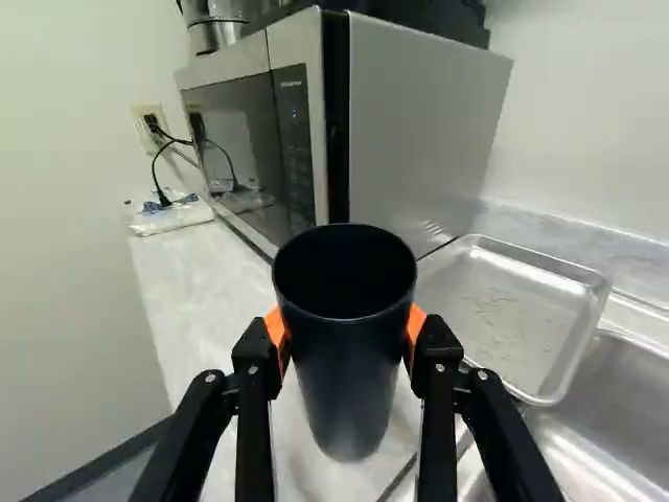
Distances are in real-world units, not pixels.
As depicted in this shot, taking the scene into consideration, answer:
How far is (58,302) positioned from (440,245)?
0.963 metres

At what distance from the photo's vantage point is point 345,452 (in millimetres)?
179

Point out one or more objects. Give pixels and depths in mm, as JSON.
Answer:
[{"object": "microwave", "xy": [419, 127], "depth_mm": 289}, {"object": "shallow metal tray", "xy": [511, 302], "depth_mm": 376}]

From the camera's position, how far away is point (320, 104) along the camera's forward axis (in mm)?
211

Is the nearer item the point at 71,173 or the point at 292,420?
the point at 292,420

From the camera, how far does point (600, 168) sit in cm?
39.1

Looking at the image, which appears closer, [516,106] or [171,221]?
[516,106]

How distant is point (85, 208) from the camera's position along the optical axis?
59.8cm

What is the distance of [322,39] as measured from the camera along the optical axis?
18.8cm

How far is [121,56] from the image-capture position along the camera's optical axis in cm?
53.1

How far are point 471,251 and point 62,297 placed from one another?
1.021 meters

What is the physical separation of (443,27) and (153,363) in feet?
3.896

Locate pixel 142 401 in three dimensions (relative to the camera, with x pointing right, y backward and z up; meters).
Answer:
(-0.762, -0.926, -0.515)

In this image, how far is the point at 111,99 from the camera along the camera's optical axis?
0.549m

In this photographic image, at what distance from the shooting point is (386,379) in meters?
0.136

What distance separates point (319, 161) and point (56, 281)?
2.703 ft

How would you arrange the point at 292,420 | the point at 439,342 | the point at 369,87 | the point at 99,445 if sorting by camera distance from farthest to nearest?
1. the point at 99,445
2. the point at 292,420
3. the point at 369,87
4. the point at 439,342

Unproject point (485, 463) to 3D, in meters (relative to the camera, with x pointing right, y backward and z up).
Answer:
(0.058, -0.103, -0.083)
